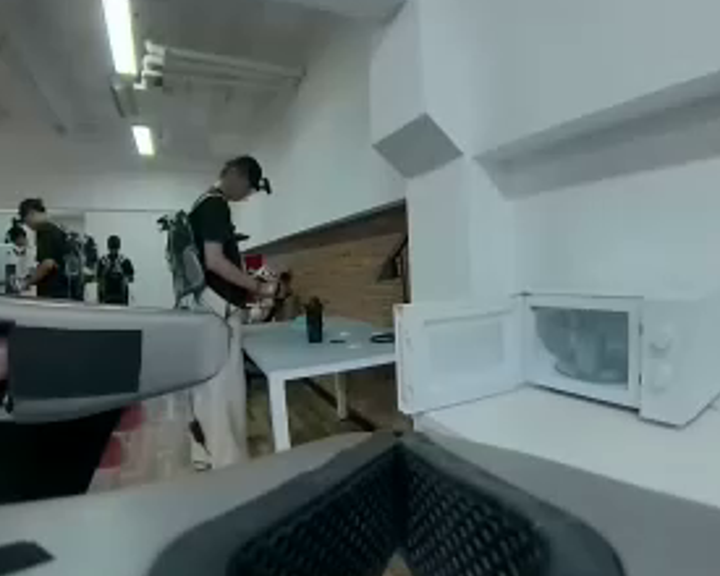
### What depth does the camera see the point at (352, 323) at?
[A] 5.58 meters
[B] 2.38 meters
[C] 3.64 meters
B

### Give me the direct distance from the point at (593, 142) to the microwave at (624, 349).
[A] 0.31 meters
[B] 0.64 meters
B

### Estimate how far the point at (205, 3) lies from the point at (289, 121) in the physical scene.
[A] 0.65 meters
[B] 2.37 meters
[C] 1.24 meters
[D] 0.34 meters
C

### Could you tell me how far apart the point at (202, 176) and the point at (176, 197) really are?
[A] 0.07 meters
[B] 0.50 meters
[C] 0.14 meters
[D] 0.26 meters
B

### need distance the point at (352, 323) to the point at (291, 218)
[A] 2.86 meters
[B] 2.00 meters
[C] 1.39 meters
C

